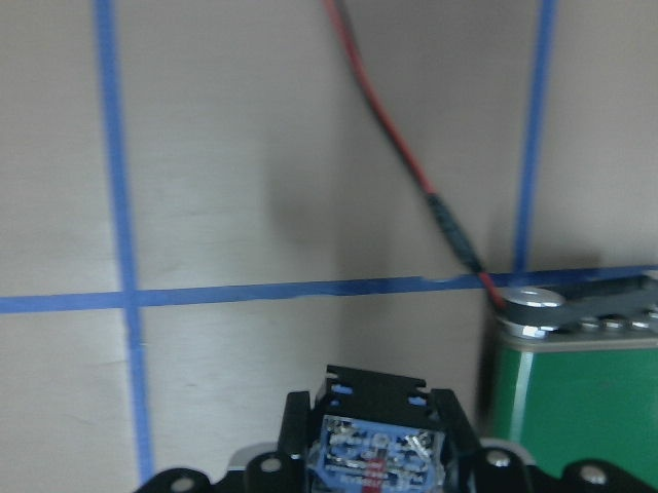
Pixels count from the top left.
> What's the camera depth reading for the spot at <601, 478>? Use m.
0.100 meters
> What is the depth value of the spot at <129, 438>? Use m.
0.300 meters
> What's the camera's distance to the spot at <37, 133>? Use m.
0.254 meters
